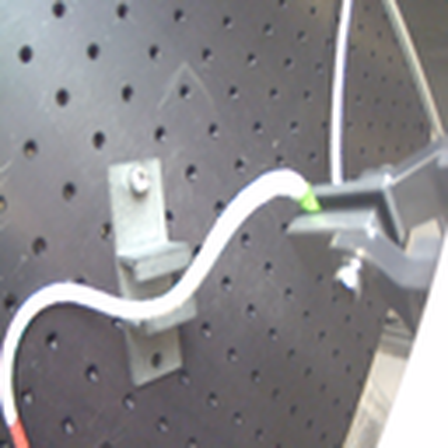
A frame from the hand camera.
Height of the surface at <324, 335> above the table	0.0 cm
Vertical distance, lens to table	18.0 cm
